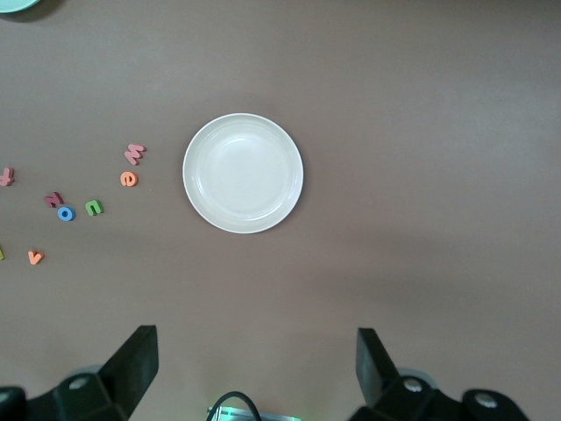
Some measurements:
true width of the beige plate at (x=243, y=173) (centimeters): 20.1
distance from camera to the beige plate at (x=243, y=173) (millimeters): 580
